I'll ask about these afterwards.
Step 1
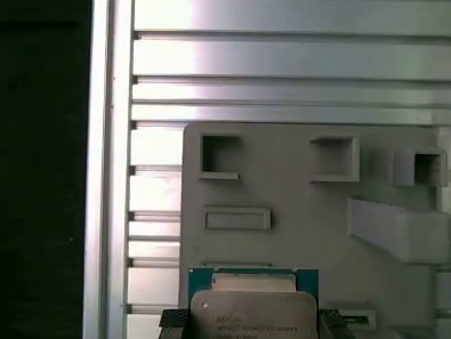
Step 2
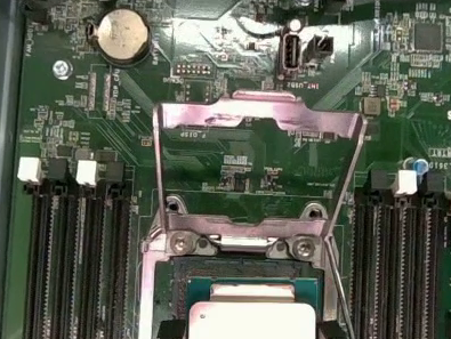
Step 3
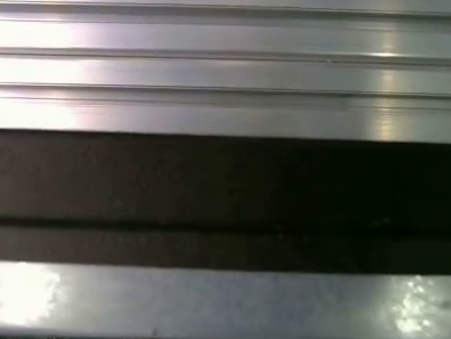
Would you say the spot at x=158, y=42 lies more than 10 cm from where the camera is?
yes
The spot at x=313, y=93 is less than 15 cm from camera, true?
no
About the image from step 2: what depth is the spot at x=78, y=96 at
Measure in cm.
I'd say 17.7 cm.
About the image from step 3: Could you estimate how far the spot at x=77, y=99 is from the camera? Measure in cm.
Estimated at 22.1 cm.
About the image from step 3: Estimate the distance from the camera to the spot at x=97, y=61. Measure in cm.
Close to 22.1 cm.
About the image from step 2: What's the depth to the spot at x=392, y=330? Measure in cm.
17.6 cm, roughly.
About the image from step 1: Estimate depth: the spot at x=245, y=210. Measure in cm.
That's 37.7 cm.
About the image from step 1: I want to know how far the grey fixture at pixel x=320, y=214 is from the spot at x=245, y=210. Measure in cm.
Best guess: 6.5 cm.
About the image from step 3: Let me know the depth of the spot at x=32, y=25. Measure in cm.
It's about 21.8 cm away.
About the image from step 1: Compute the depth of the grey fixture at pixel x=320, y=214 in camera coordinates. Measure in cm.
I'd estimate 38.8 cm.
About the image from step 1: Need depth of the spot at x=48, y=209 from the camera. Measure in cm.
Estimated at 121.9 cm.
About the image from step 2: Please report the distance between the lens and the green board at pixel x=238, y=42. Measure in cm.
Around 17.9 cm.
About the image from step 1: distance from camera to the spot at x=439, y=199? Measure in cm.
39.1 cm, roughly.
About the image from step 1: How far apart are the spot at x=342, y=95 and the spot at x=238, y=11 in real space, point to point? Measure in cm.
About 11.8 cm, straight-line.
